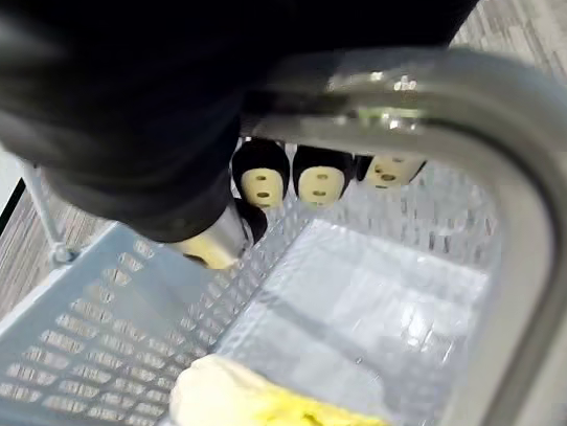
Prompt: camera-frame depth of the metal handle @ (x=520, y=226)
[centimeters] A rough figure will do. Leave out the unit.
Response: 5

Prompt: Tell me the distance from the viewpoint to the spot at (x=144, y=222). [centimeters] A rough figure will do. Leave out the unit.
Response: 7

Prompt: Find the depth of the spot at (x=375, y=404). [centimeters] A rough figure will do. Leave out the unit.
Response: 27

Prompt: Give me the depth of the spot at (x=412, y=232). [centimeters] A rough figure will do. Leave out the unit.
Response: 31

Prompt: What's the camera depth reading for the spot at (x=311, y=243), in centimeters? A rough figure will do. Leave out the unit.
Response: 36

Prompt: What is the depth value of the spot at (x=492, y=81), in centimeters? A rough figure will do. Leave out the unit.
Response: 5

